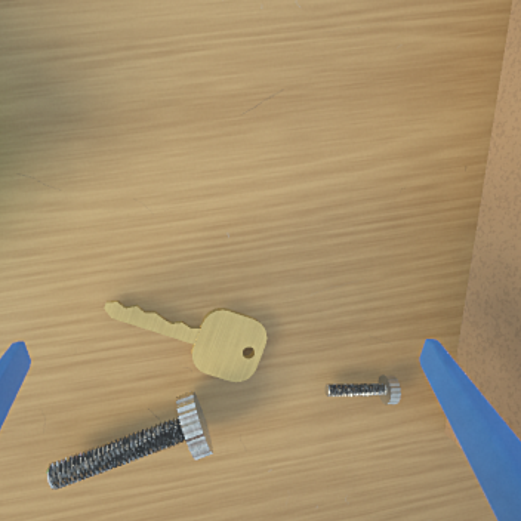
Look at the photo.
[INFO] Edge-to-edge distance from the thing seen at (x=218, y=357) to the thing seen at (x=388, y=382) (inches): 0.9 inches
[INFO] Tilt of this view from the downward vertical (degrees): 14 deg
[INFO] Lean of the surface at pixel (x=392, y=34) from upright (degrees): 90 deg
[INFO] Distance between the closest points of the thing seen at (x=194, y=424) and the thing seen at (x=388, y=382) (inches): 1.6 inches
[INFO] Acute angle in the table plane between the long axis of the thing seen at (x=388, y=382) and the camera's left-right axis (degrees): 3 deg
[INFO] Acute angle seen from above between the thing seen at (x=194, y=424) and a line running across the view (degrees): 18 deg
